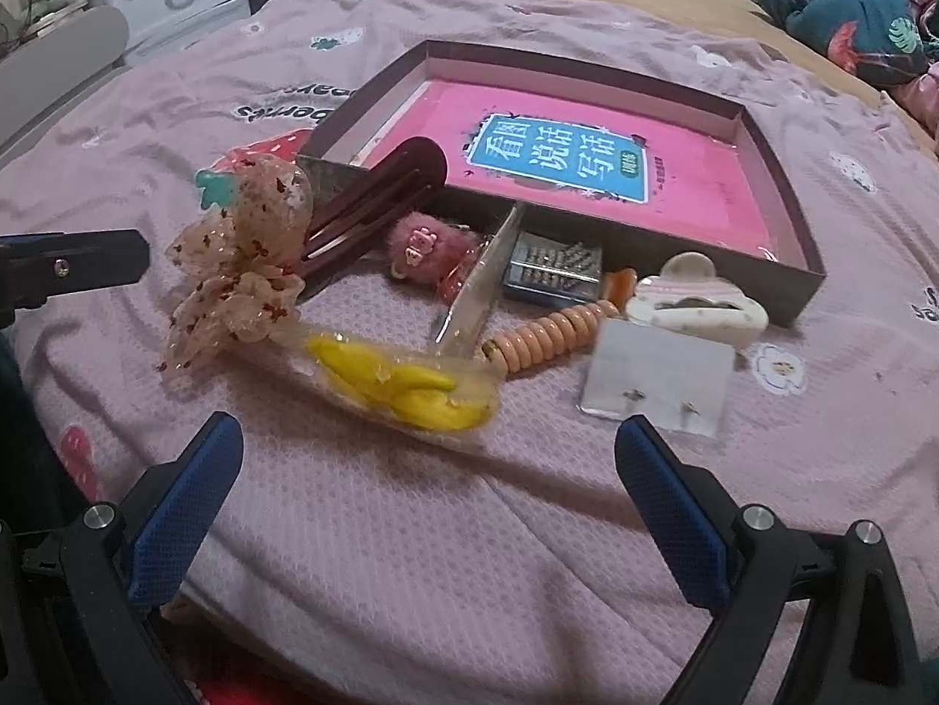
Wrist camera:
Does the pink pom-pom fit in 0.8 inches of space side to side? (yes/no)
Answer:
No.
